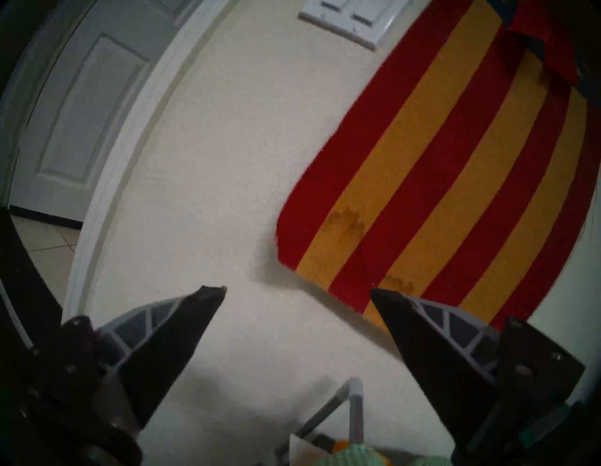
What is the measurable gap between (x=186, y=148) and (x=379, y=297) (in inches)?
12.02

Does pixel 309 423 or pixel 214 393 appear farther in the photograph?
pixel 214 393

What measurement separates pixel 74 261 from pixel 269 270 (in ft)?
1.193

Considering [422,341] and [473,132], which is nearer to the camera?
[422,341]

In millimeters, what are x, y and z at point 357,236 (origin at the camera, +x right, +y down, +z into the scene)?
(68, 6, 260)

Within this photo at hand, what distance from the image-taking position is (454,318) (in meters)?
0.074

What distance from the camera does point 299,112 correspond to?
0.890 feet

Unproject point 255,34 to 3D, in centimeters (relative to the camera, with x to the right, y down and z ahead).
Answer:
(-5.8, -26.5, 27.0)

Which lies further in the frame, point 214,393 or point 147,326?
point 214,393

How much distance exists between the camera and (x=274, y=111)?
0.904 ft

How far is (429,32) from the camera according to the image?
0.222 m

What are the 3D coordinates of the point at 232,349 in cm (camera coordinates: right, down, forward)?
(-9.4, 16.6, 30.8)

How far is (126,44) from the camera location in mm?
662

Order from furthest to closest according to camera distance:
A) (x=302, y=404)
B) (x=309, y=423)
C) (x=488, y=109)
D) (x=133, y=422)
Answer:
(x=302, y=404) → (x=309, y=423) → (x=488, y=109) → (x=133, y=422)

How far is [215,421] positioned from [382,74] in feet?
1.778

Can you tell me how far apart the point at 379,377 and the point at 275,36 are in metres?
0.468

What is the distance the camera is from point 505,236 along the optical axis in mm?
238

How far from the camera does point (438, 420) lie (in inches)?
10.63

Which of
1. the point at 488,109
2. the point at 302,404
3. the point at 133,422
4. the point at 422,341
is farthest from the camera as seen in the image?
the point at 302,404

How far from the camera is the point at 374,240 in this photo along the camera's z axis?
261mm

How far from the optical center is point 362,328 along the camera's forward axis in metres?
0.279

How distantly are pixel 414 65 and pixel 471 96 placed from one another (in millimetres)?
77

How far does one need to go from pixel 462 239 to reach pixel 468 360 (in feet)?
0.792
